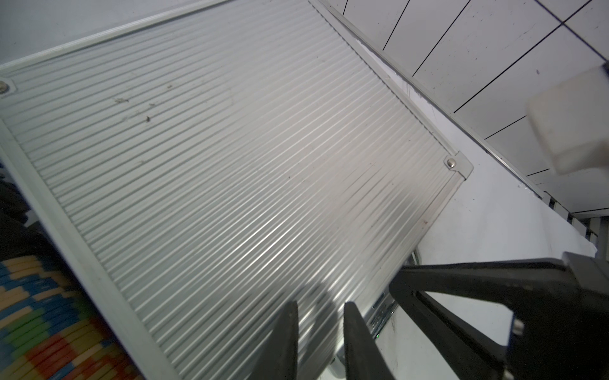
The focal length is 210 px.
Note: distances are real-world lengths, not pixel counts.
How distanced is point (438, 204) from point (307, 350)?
0.107m

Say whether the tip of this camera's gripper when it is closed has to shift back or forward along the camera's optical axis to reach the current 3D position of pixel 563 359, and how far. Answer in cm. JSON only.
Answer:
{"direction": "back", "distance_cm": 2.1}

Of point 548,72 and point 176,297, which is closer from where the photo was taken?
point 176,297

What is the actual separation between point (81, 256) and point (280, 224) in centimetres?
7.6

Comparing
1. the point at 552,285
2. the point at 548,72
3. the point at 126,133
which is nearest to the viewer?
the point at 552,285

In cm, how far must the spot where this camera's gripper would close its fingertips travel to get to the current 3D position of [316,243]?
2.8

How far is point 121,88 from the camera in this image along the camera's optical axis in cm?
10.3

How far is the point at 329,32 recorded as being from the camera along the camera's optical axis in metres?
0.151

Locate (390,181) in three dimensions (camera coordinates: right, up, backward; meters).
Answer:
(0.046, 0.004, -0.126)

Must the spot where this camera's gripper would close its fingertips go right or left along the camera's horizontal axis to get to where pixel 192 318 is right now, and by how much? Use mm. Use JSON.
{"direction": "left", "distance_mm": 46}

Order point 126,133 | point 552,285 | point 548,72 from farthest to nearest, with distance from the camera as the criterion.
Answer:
point 548,72 > point 126,133 > point 552,285

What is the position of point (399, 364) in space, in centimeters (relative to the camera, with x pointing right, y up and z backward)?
(6.1, -11.7, -15.1)

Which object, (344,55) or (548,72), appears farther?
(548,72)

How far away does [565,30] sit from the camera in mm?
209

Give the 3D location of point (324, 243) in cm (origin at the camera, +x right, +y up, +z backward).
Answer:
(0.6, -2.4, -10.3)

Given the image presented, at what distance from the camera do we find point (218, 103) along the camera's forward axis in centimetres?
11.3

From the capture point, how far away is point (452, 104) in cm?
31.9

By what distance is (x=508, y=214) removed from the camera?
0.222 metres

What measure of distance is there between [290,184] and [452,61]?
314mm

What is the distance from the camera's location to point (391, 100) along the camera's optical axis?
14.7cm

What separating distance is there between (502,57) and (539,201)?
16.3cm

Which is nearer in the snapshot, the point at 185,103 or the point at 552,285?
the point at 552,285

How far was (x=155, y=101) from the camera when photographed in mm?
105

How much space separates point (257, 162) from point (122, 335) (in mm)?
79

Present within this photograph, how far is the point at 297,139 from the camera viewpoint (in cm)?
11.8

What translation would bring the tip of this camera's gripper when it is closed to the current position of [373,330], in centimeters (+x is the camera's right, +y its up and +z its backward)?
(4.3, -4.3, -5.6)

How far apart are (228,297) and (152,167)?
6.4 centimetres
